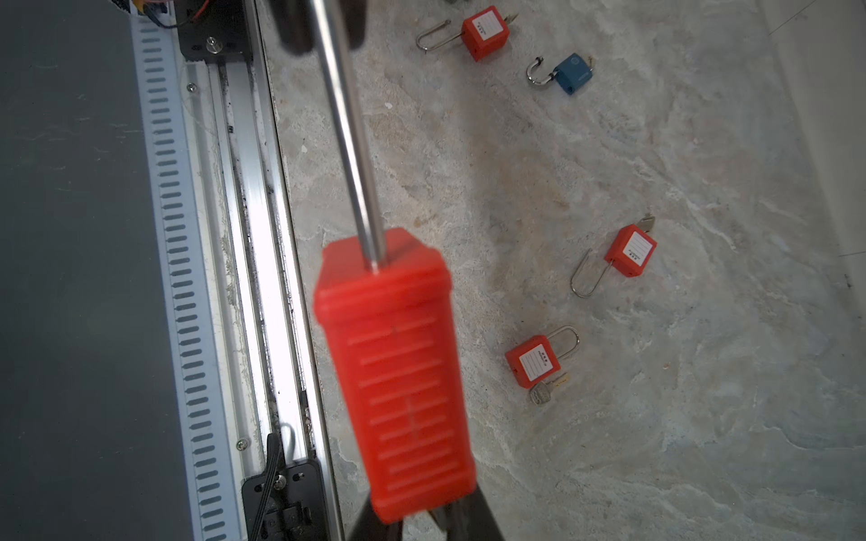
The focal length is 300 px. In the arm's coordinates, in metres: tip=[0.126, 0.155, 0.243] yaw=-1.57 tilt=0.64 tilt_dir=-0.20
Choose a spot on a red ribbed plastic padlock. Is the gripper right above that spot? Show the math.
Red ribbed plastic padlock: pixel (398, 389)
Spot straight below the gripper: (413, 466)
Error right in the image ~ -0.009 m
Error up in the image ~ 0.027 m
Image right, in the arm's axes = (cos(yaw), sin(yaw)) = (cos(-1.57), sin(-1.57)) = (0.001, -1.000)
Image up, in the arm's axes = (-sin(yaw), cos(yaw)) = (1.000, 0.001)
Move = error right * image right + error up * image up = -0.009 * (0.001, -1.000) + 0.027 * (1.000, 0.001) = (0.027, 0.009) m
New position = tip + move = (0.126, 0.155) + (0.027, 0.009) = (0.153, 0.164) m
Distance to move = sqrt(0.027**2 + 0.009**2) = 0.028 m
Lined up (within 0.02 m)? 0.028 >= 0.02, so no
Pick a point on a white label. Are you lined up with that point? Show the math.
White label: pixel (533, 363)
Spot straight below the gripper: (413, 466)
Error right in the image ~ 0.163 m
Error up in the image ~ 0.014 m
Image right, in the arm's axes = (cos(yaw), sin(yaw)) = (cos(-1.57), sin(-1.57)) = (0.001, -1.000)
Image up, in the arm's axes = (-sin(yaw), cos(yaw)) = (1.000, 0.001)
Move = error right * image right + error up * image up = 0.163 * (0.001, -1.000) + 0.014 * (1.000, 0.001) = (0.014, -0.163) m
New position = tip + move = (0.126, 0.155) + (0.014, -0.163) = (0.140, -0.008) m
Distance to move = sqrt(0.014**2 + (-0.163)**2) = 0.164 m
Lined up (within 0.02 m)? 0.164 >= 0.02, so no
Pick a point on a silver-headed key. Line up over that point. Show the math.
Silver-headed key: pixel (542, 392)
Spot straight below the gripper: (413, 466)
Error right in the image ~ 0.183 m
Error up in the image ~ -0.018 m, after correcting for the viewing angle (in raw pixels, the point is above the landing spot)
Image right, in the arm's axes = (cos(yaw), sin(yaw)) = (cos(-1.57), sin(-1.57)) = (0.001, -1.000)
Image up, in the arm's axes = (-sin(yaw), cos(yaw)) = (1.000, 0.001)
Move = error right * image right + error up * image up = 0.183 * (0.001, -1.000) + (-0.018) * (1.000, 0.001) = (-0.018, -0.183) m
New position = tip + move = (0.126, 0.155) + (-0.018, -0.183) = (0.108, -0.028) m
Distance to move = sqrt((-0.018)**2 + (-0.183)**2) = 0.184 m
Lined up already (within 0.02 m)? 0.184 >= 0.02, so no
